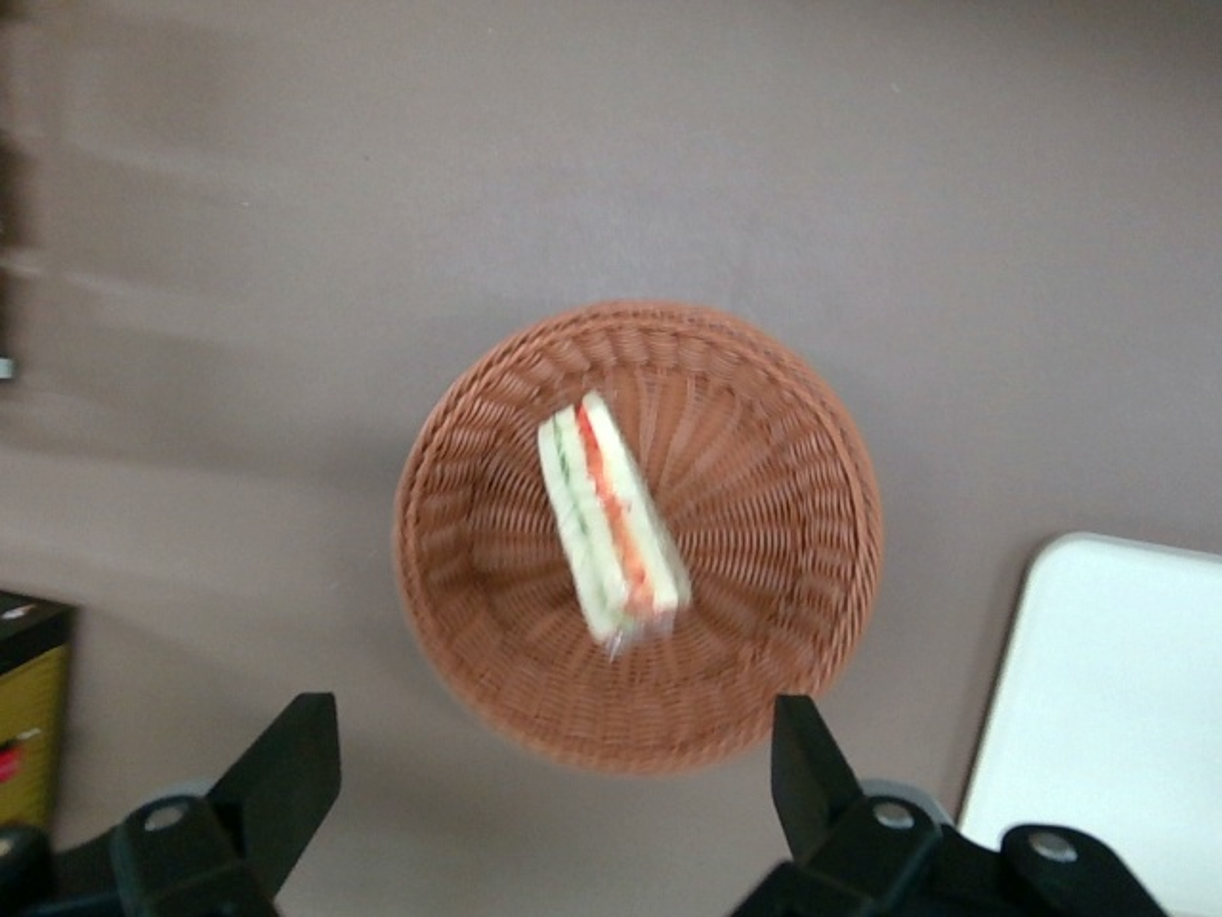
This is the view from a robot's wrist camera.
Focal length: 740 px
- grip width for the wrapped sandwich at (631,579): 5.5 centimetres
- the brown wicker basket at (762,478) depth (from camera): 47.6 centimetres
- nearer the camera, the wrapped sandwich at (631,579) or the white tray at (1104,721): the wrapped sandwich
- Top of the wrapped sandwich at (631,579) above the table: 12.8 centimetres
